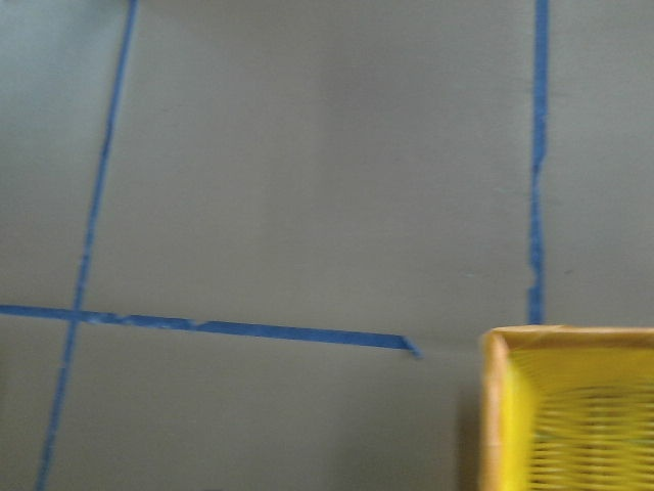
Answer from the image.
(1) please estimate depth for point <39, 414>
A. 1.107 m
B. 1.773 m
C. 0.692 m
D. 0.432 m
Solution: D.
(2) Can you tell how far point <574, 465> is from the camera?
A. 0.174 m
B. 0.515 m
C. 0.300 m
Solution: C.
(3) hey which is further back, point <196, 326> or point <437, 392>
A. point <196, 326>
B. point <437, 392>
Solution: A.
